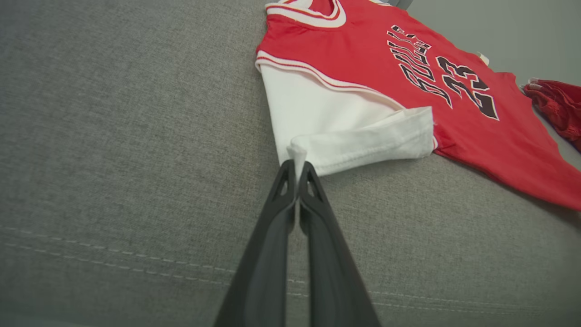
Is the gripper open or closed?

The gripper is closed, with its tips together on the white fabric.

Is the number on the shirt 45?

No, the number on the shirt is 23.

Distance of the white sleeve at pixel (335, 114) from the lens? Measure in cm.

16.5

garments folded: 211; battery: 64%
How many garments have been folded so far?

211 garments have been folded.

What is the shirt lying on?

A grey fabric surface.

What's the depth to point (308, 111)? Measure in cm.

15.9

Given 14 cm, is point (473, 119) nearer the camera than that? Write 1 for yes and 0 for no.

0

